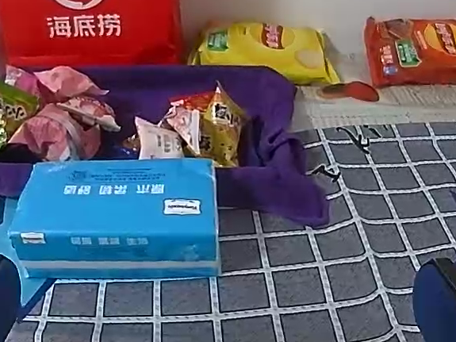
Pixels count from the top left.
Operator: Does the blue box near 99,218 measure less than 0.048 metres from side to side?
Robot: No
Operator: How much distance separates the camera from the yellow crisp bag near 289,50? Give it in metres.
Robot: About 0.622 metres
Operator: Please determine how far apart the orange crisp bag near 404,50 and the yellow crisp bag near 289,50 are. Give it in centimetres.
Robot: About 15.9 centimetres
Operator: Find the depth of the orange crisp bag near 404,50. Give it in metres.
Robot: About 0.622 metres
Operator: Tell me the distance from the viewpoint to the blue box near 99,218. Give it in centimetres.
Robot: About 34.1 centimetres
